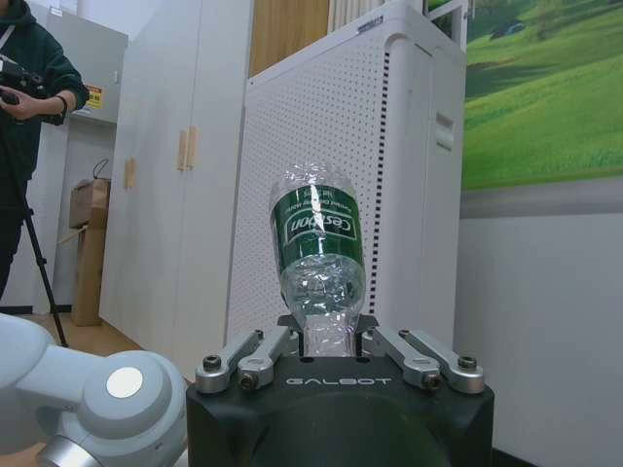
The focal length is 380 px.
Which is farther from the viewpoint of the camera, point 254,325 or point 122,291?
point 122,291

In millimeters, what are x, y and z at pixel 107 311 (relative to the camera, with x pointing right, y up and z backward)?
(-1169, -446, -2212)

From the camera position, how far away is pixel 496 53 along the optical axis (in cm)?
111.5

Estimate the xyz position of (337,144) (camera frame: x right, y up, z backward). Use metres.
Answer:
(0.065, 0.198, -0.826)

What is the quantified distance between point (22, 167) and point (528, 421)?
6.892ft

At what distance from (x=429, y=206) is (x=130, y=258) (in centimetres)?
165.0

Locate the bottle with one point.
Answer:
[317,248]

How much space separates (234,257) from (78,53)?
2419mm

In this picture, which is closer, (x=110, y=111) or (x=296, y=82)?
(x=296, y=82)

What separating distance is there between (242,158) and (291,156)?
0.24m

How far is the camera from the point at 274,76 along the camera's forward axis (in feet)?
3.40

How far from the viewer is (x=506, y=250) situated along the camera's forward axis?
105.1 centimetres

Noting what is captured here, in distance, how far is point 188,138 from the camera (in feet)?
4.95

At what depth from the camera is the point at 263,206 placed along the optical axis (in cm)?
100.2

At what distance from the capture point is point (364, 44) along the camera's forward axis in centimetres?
79.1

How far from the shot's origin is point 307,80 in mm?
927

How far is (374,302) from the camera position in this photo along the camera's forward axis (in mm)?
724

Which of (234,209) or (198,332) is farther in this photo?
(198,332)
